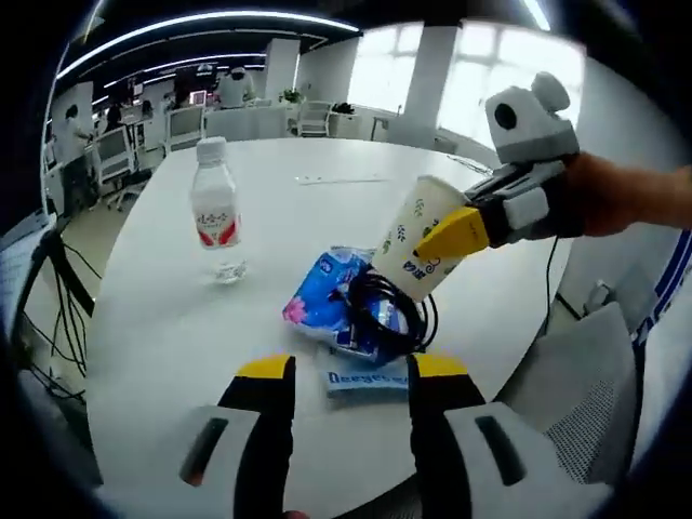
The point at (x=447, y=132) appears at a camera distance of 2.51 m.
The vector from the point at (x=447, y=132) to the point at (x=483, y=103) has a length of 0.69 m.
The point at (x=320, y=72) is at a depth of 4.25 m.
